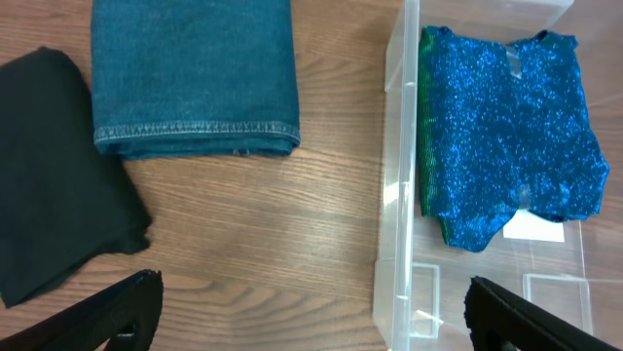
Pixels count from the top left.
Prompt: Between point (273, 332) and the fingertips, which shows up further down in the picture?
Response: point (273, 332)

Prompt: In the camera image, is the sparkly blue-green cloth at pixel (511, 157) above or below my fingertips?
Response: above

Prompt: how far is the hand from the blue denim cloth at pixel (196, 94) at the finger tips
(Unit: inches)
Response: 10.8 inches

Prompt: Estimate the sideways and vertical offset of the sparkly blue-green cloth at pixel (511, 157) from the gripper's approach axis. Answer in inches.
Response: 8.4 inches right, 2.3 inches down

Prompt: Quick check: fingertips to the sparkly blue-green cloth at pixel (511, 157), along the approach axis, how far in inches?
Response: 9.5 inches

